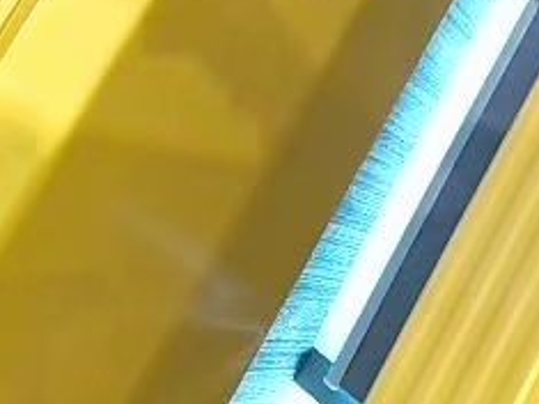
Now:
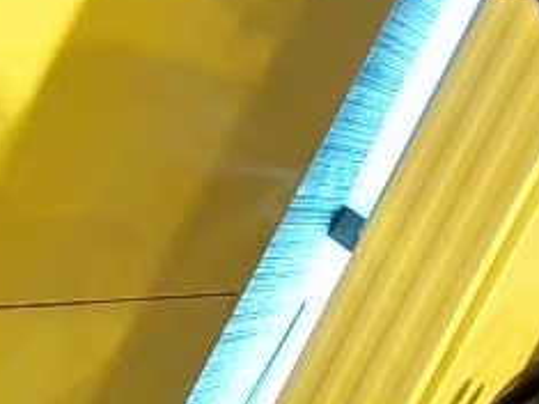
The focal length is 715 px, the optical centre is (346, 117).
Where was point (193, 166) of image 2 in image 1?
[149, 332]
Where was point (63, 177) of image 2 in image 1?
[6, 356]
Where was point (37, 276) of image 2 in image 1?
out of view
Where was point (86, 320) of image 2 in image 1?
out of view
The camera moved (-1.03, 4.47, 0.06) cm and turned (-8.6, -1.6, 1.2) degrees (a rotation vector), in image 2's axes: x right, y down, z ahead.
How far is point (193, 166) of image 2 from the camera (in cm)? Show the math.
Match in image 1: (149, 332)
Lens distortion: small
Corrected for the turn = (149, 332) rotated by (8.6, 1.6, -1.2) degrees = (180, 222)
Shift in y = 222 - 166 = 56 px
Pixels from centre = 222 - 117 = 105 px
Depth = (focal length * move down - pixels from centre * move ahead) / shift = (715 * 4.47 - 105 * 0.06) / 56 = (3196.05 - 6.3) / 56 = 3189.75 / 56 = 57.0 cm
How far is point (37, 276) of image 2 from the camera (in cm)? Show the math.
Match in image 1: out of view, so can't triangulate
Depth by eye: about 48.9 cm
